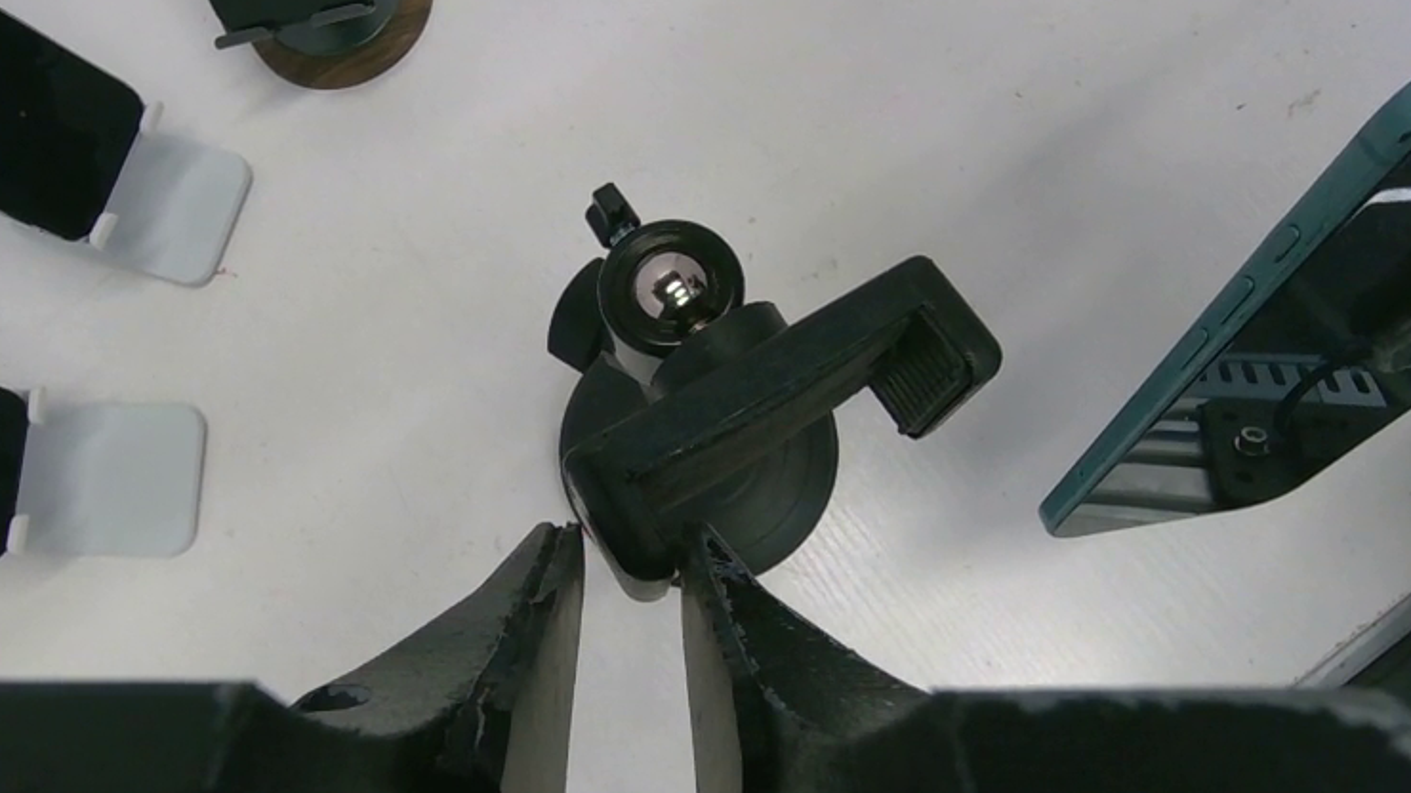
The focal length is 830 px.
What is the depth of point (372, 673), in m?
0.081
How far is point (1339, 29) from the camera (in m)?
0.346
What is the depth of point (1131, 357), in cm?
33.3
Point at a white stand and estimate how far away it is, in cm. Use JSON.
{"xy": [107, 502], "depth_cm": 36.6}
